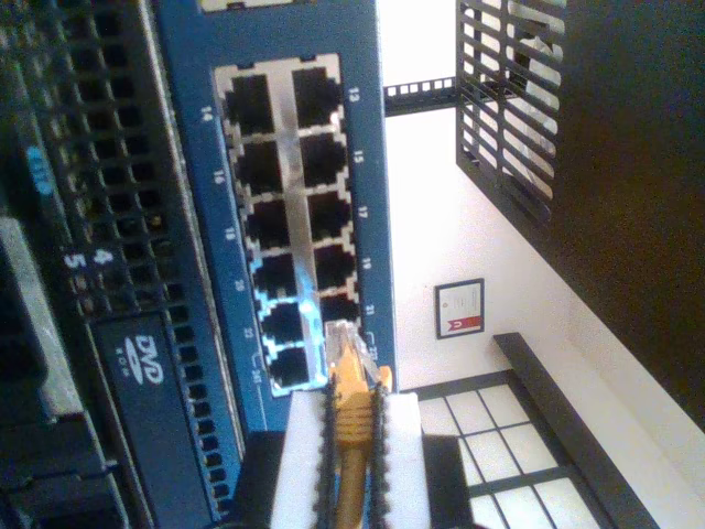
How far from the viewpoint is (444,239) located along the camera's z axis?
3928mm

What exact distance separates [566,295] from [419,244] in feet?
3.837

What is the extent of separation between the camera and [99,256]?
0.443 feet

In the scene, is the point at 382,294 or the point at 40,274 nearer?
the point at 40,274

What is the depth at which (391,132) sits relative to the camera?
10.750 feet

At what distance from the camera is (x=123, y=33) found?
0.120 metres

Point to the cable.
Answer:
[349,464]

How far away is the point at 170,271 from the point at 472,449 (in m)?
4.124

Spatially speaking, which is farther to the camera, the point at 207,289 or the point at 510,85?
the point at 510,85

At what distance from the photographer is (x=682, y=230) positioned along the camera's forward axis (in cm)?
29.1

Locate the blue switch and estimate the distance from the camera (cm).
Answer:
[274,211], 15.1 cm

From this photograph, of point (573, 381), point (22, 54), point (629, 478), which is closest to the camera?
point (22, 54)

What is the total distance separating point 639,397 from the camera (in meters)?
3.852

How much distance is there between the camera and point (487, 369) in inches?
184.90

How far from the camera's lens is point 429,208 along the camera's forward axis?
3719mm

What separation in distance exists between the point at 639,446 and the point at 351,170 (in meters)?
4.079

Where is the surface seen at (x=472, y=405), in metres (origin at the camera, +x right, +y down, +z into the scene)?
(0.723, 0.927, 4.367)

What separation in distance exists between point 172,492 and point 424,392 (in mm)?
4501

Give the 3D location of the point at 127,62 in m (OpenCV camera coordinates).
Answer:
(-0.042, -0.036, 0.121)
